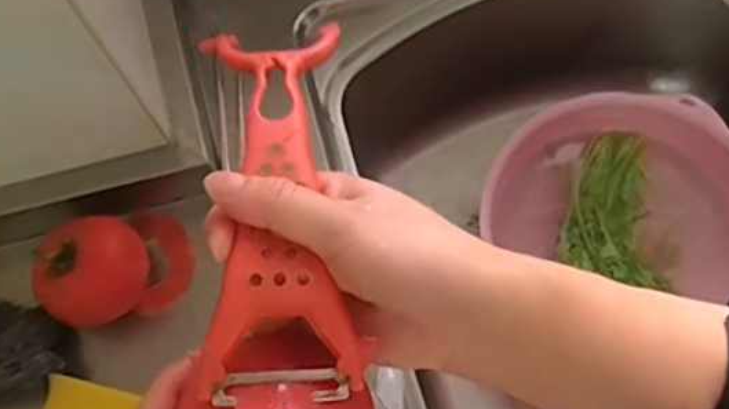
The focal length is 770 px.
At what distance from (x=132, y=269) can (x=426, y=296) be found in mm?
270

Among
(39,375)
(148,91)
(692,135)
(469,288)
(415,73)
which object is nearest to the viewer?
(469,288)

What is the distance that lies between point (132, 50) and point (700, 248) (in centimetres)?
51.9

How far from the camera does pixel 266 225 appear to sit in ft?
0.916

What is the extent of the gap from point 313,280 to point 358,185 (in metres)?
0.042

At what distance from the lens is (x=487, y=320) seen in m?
0.273

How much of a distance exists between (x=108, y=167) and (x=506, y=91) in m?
0.412

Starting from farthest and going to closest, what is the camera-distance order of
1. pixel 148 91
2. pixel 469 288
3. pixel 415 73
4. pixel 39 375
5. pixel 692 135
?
pixel 415 73 > pixel 692 135 > pixel 148 91 > pixel 39 375 > pixel 469 288

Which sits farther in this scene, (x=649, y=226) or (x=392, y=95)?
(x=392, y=95)

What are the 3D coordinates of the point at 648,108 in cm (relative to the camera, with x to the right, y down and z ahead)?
(24.7, -8.4, 66.6)

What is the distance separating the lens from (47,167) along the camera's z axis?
0.506m

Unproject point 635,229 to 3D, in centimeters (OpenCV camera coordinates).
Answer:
(24.8, 2.3, 70.2)

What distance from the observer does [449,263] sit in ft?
0.894

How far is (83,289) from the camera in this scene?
1.565 ft

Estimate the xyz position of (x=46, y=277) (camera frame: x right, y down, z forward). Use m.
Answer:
(-0.200, 0.046, 0.490)

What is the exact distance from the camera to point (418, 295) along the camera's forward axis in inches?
10.72

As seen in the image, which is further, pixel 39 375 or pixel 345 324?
pixel 39 375

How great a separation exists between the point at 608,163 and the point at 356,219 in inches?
18.99

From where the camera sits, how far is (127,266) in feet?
1.589

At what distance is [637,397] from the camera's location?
0.266 meters

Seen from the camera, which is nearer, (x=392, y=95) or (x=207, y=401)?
(x=207, y=401)

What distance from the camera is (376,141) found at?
2.602ft

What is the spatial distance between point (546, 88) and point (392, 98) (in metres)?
0.155
